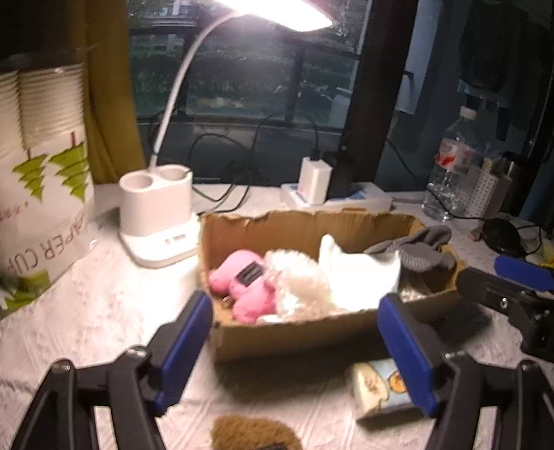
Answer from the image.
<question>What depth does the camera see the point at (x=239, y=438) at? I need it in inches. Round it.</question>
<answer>5 inches</answer>
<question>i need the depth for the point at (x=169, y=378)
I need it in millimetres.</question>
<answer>73 millimetres</answer>
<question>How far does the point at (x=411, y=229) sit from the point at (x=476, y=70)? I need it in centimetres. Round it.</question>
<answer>154 centimetres</answer>
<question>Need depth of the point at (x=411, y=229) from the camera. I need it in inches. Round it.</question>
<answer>13 inches</answer>
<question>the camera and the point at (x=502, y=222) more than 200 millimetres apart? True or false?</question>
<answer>True</answer>
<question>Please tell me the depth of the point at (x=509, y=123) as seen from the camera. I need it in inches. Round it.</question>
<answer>44 inches</answer>
